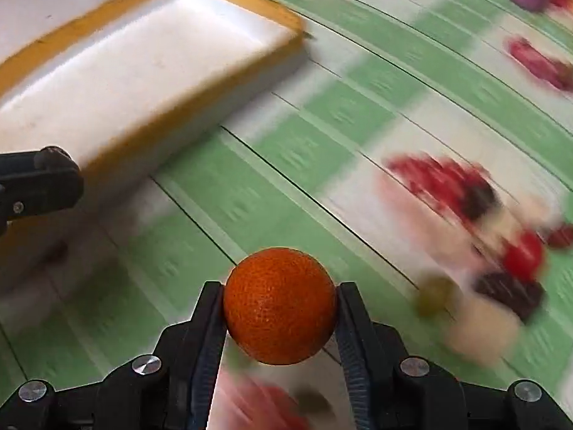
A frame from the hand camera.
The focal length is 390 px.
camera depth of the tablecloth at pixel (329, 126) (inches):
10.3
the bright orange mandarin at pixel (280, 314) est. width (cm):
3.2
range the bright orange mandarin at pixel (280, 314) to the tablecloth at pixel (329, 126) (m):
0.181
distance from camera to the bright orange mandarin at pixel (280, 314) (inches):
4.0
